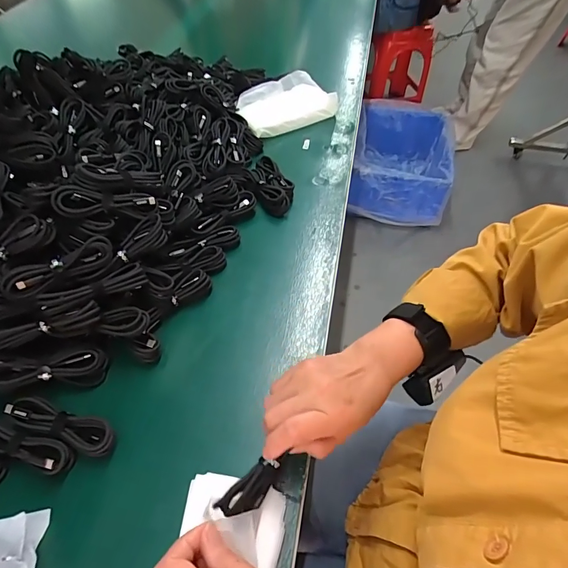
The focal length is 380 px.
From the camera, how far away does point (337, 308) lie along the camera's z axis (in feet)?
4.217

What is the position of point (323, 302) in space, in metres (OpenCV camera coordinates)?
(0.049, 0.023, 0.473)

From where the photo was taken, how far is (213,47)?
4.707ft

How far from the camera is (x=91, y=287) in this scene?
0.392m

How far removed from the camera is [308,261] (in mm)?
516

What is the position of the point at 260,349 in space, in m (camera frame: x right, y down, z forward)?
(-0.027, 0.075, 0.431)

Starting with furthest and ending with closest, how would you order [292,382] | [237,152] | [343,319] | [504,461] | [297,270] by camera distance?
[343,319], [237,152], [297,270], [292,382], [504,461]

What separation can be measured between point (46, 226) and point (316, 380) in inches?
13.05

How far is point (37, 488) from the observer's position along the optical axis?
1.112 ft

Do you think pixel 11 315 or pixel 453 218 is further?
pixel 453 218

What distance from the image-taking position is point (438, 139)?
5.574ft

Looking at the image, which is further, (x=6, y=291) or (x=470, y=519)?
(x=6, y=291)

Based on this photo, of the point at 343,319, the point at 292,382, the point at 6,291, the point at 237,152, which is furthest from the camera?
the point at 343,319

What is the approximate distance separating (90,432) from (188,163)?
1.213 ft

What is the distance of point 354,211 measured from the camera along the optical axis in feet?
5.292

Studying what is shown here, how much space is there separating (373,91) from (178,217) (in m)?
2.389

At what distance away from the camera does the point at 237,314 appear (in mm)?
465

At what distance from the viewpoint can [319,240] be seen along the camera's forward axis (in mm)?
541

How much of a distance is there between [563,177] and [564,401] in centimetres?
191.8

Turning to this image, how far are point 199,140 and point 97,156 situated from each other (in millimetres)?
179

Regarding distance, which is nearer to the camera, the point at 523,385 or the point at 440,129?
the point at 523,385

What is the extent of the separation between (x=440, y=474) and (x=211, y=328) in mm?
295

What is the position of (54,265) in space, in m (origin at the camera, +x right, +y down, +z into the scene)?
(-0.236, -0.018, 0.385)
